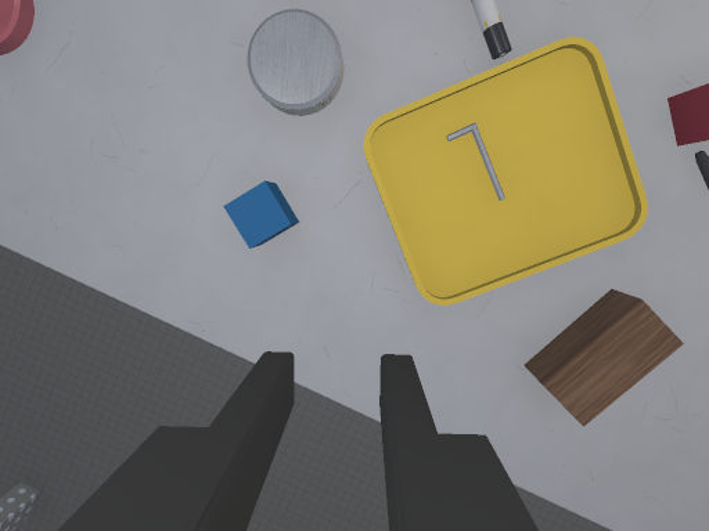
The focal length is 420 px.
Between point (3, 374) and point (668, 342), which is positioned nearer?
point (668, 342)

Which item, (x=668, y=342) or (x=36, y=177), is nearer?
(x=668, y=342)

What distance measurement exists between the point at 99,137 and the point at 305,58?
22.6 centimetres

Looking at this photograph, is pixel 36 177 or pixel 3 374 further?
pixel 3 374

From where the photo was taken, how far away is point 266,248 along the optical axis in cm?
43.3

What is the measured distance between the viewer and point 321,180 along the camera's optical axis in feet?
1.38

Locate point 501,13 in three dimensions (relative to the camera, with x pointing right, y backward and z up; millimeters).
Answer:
(137, -392, 235)

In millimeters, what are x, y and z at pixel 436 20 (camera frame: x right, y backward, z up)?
(77, -395, 230)

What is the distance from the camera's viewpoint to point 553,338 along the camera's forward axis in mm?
433

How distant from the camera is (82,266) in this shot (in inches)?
17.46

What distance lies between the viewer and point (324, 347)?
44.5cm

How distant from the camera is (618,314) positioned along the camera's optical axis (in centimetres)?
38.4

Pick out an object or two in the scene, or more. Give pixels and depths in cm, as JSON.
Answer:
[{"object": "tray", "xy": [535, 161], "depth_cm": 40.6}, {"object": "block", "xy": [261, 213], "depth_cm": 38.2}, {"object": "hex key", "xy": [483, 155], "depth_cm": 40.2}, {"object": "can", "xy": [295, 62], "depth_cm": 37.2}, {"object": "battery", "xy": [492, 28], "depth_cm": 37.8}]

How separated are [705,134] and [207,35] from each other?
46.0 cm

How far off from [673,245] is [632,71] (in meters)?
0.17

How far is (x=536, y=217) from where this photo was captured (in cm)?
41.4

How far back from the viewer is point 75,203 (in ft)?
1.43

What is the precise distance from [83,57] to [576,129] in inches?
19.01
